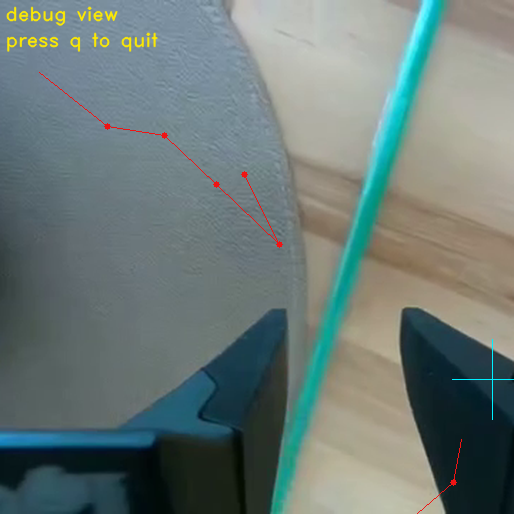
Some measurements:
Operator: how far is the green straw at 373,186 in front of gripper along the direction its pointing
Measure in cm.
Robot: About 6.3cm, forward only.
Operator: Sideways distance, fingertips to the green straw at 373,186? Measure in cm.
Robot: From here, 1.1cm right.
